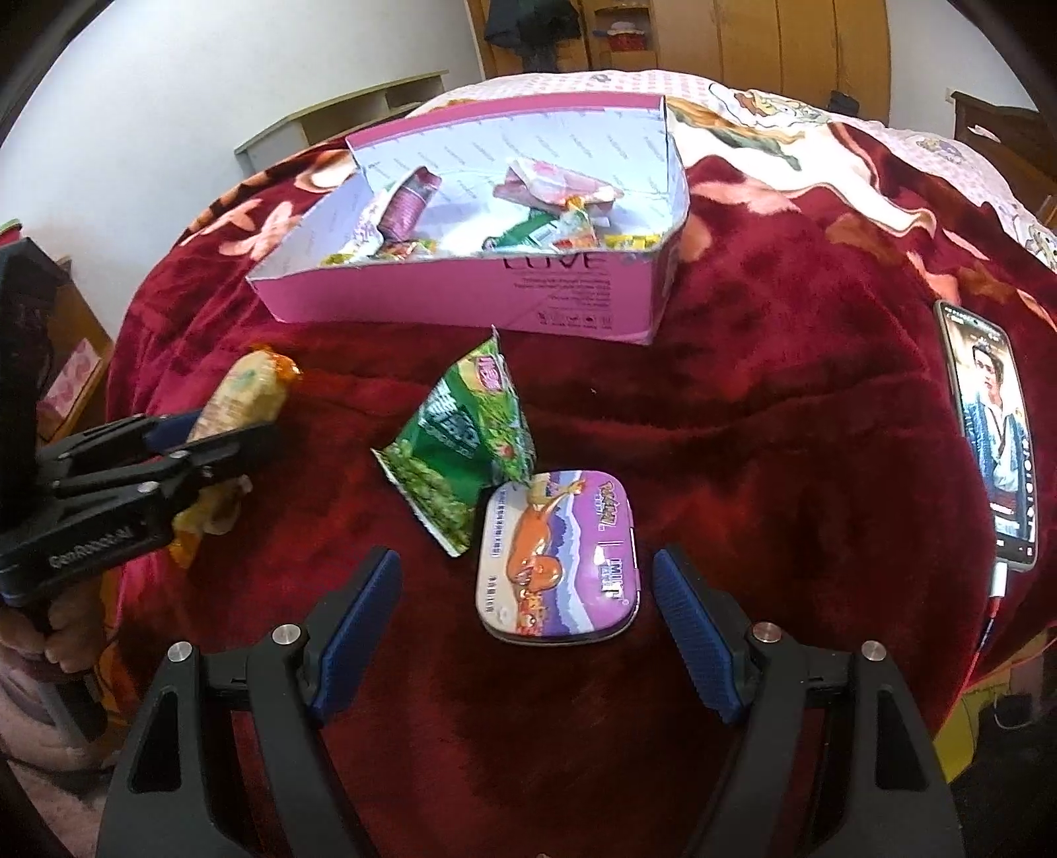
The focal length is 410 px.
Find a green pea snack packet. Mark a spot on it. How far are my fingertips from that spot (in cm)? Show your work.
Where the fingertips would meet: at (532, 556), depth ≈ 12.9 cm
Green pea snack packet: at (468, 439), depth ≈ 13.2 cm
Ahead = object depth - fingertip depth = 13.2 - 12.9 = 0.3 cm
Right of the fingertips ≈ -2.1 cm
Down from the fingertips ≈ -3.8 cm
Distance = √(ahead² + right² + down²) = √(0.3² + (-2.1)² + (-3.8)²) = 4.4 cm
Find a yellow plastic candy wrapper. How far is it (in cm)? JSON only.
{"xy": [251, 395], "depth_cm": 14.1}
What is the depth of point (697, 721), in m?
0.09
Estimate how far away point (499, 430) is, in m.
0.13
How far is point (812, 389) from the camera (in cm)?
11.7
